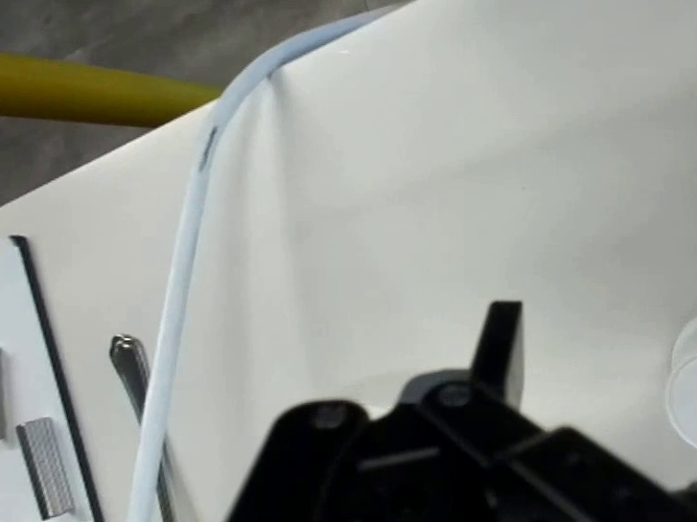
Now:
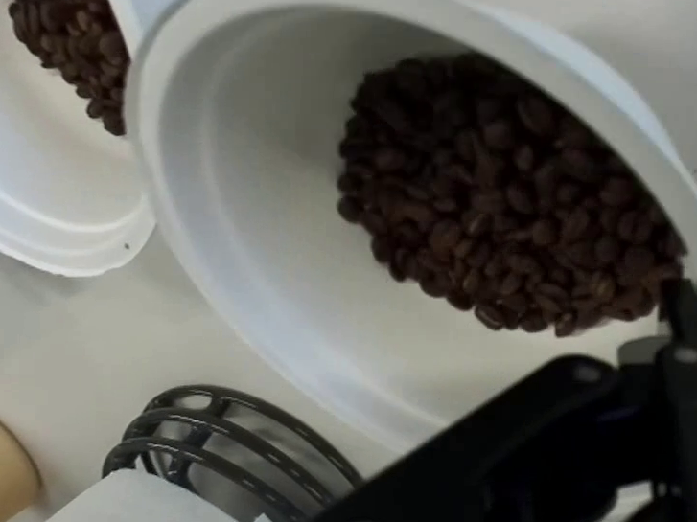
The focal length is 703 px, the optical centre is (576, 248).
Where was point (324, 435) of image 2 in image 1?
out of view
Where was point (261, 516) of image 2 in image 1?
out of view
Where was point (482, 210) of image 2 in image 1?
out of view
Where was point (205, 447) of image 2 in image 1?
out of view
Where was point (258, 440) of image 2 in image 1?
out of view
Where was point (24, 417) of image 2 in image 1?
out of view
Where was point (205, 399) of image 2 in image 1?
out of view
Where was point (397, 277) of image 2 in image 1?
out of view
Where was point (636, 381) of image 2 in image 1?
on the gripper
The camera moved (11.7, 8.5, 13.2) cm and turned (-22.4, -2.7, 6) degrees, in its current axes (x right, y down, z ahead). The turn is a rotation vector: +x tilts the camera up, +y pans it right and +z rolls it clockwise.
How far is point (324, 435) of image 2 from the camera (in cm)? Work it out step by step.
Match in image 1: out of view, so can't triangulate
Depth by eye ≈ 31.5 cm
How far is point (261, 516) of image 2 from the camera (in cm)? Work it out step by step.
Match in image 1: out of view, so can't triangulate
Depth by eye ≈ 28.3 cm
